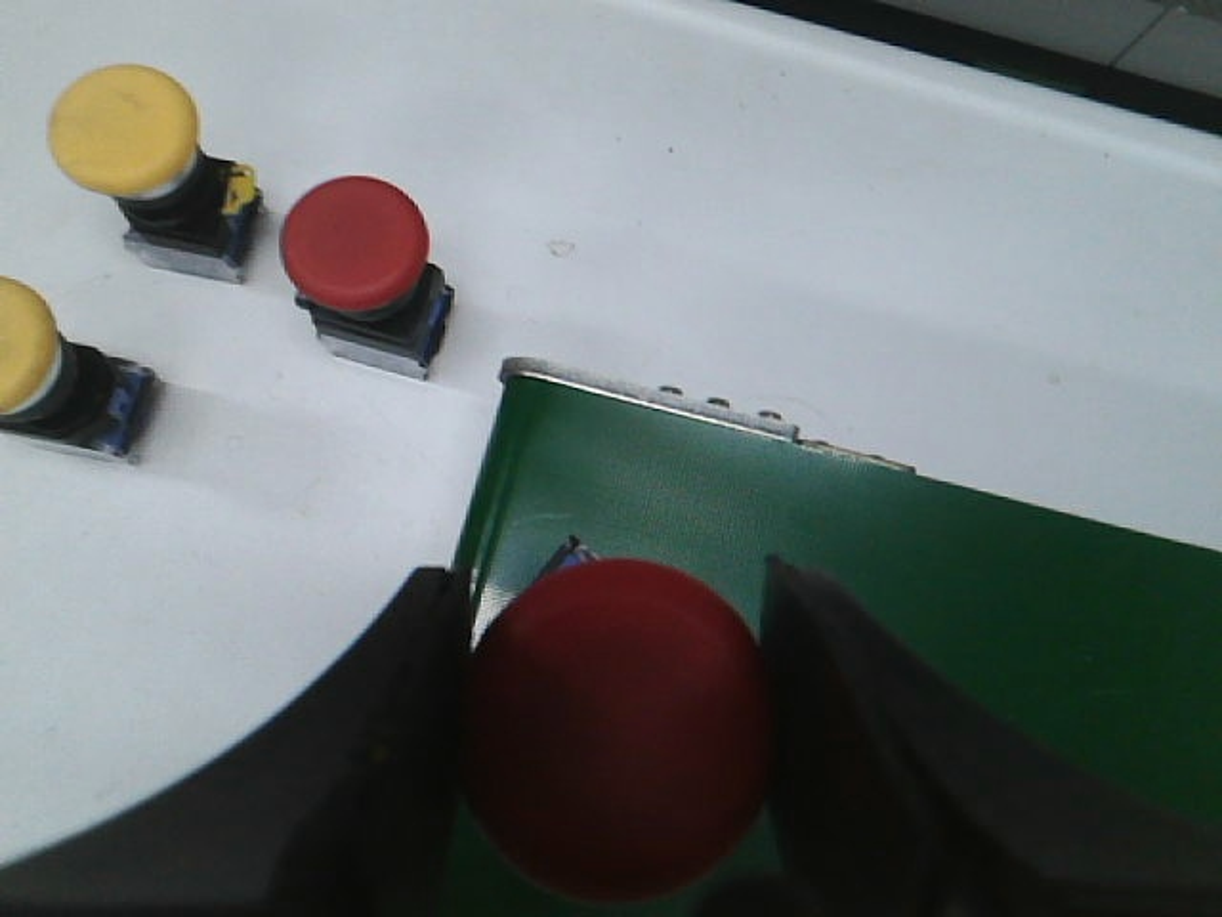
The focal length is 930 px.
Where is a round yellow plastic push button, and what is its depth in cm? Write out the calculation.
Position in the image: (125, 123)
Opposite edges: (48, 130), (197, 130)
Apparent size = 197 − 48 = 149 px
Actual size ≈ 3.8 cm
Distance from the camera = focal length × actual size / apparent size = 930 × 3.8 / 149 = 23.7 cm
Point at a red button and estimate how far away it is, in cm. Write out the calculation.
Position in the image: (354, 237)
Opposite edges: (281, 243), (428, 243)
Apparent size = 428 − 281 = 147 px
Actual size ≈ 3.8 cm
Distance from the camera = focal length × actual size / apparent size = 930 × 3.8 / 147 = 24.0 cm
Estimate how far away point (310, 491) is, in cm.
30.4
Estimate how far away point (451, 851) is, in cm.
21.6
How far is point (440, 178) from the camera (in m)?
0.335
